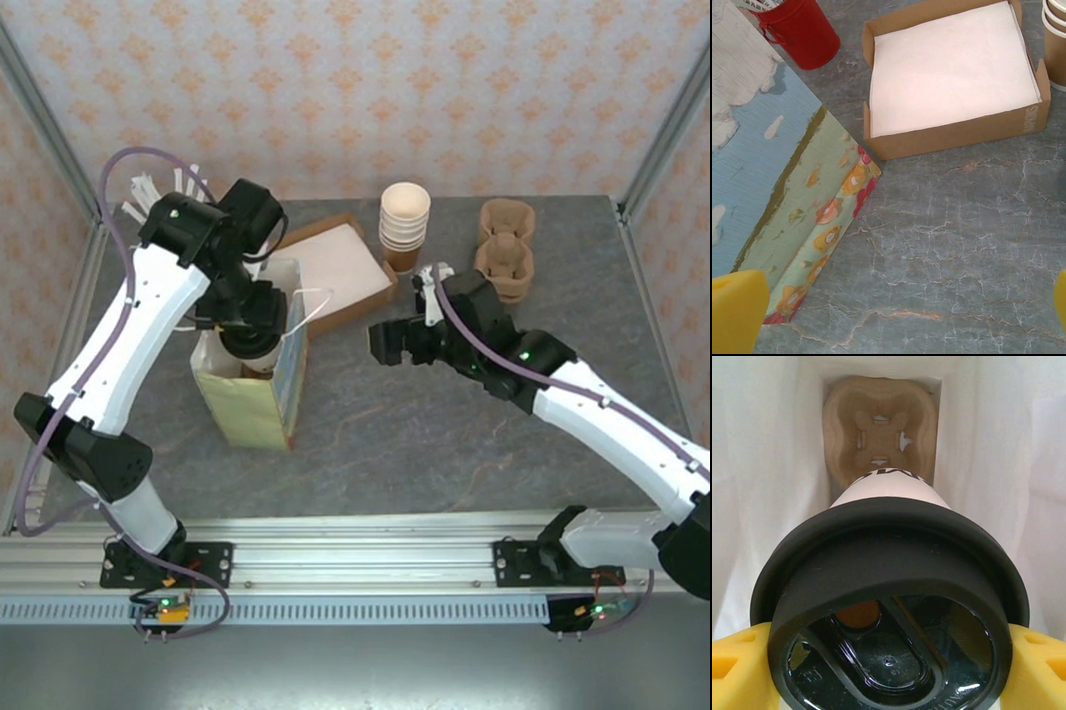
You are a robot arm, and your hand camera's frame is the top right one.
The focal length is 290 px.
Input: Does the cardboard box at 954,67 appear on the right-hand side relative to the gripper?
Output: Yes
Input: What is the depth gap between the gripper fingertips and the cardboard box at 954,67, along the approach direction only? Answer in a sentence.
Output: In the pointing direction, the distance still to close between the jaws and the cardboard box at 954,67 is 32.9 centimeters.
